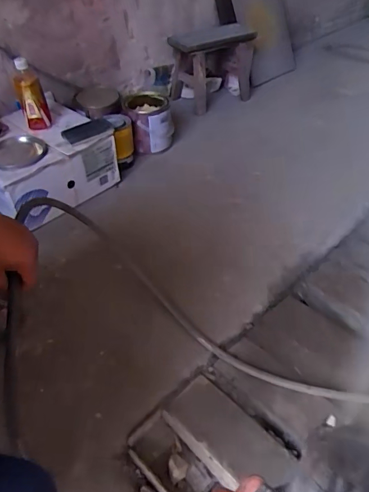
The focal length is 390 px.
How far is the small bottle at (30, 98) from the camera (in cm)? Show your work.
Edge pixels: (17, 56), (42, 130)
Actual size ≈ 20.9 cm
Size in pixels = sqrt((42 - 17)^2 + (130 - 56)^2) = 78 px
Depth = focal length * actual size / size in pixels = 390 * 20.9 / 78 = 104.5 cm
